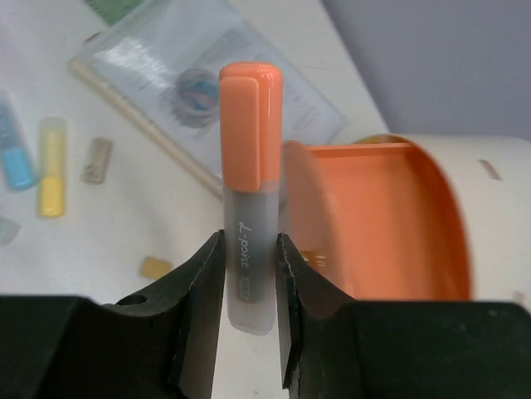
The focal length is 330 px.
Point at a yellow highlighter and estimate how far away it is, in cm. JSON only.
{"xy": [52, 128], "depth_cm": 39.7}
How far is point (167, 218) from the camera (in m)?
0.427
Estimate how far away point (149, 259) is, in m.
0.409
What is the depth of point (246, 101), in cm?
11.4
